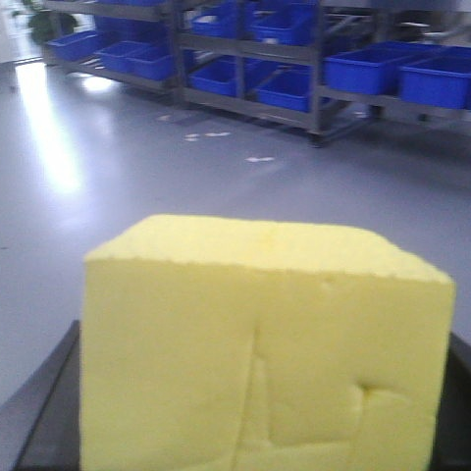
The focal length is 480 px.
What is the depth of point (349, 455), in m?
0.08
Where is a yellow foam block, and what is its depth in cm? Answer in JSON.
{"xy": [267, 333], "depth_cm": 7.8}
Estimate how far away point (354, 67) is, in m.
2.17
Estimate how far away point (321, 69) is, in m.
2.40
